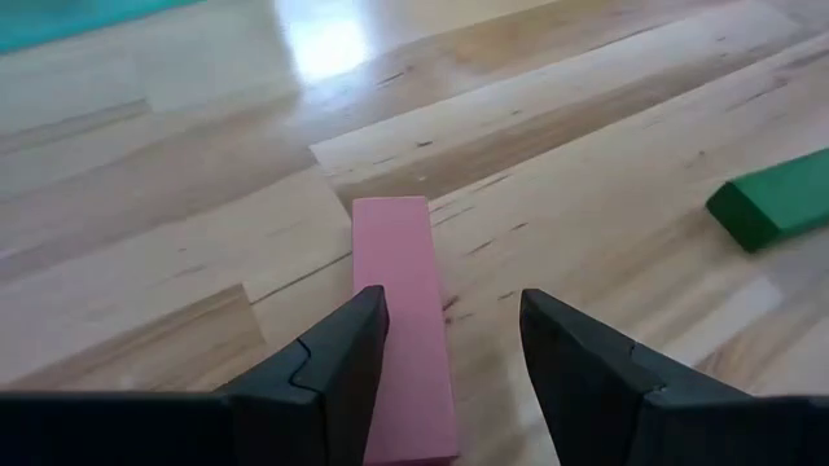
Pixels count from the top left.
**Please tell me the depth of the pink block at pixel column 402, row 324 as seen from the camera. No need to be exact. Say it as you would aloud.**
eleven centimetres

**so is the pink block at pixel column 402, row 324 left of the tool tip or what
Return a boolean.**
true

